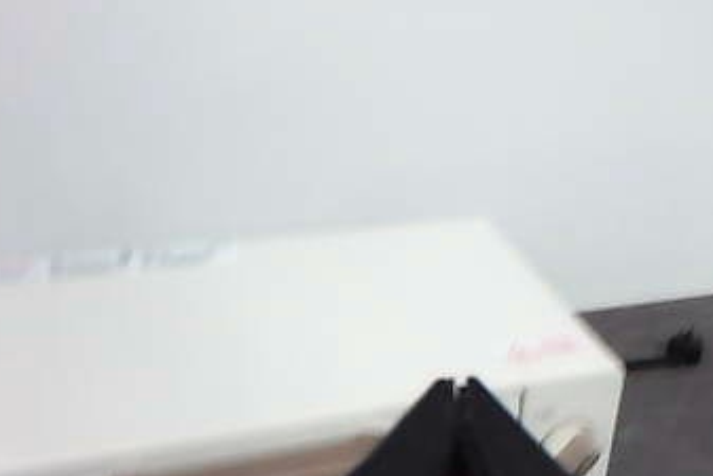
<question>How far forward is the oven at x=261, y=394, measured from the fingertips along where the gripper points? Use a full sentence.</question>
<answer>Ignoring sideways offset, the oven at x=261, y=394 is ahead of the fingertips along the tool axis by 322 millimeters.</answer>
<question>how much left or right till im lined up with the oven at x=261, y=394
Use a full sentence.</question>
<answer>Lining my fingers up with the oven at x=261, y=394 takes a sideways move of 100 millimeters to the left.</answer>
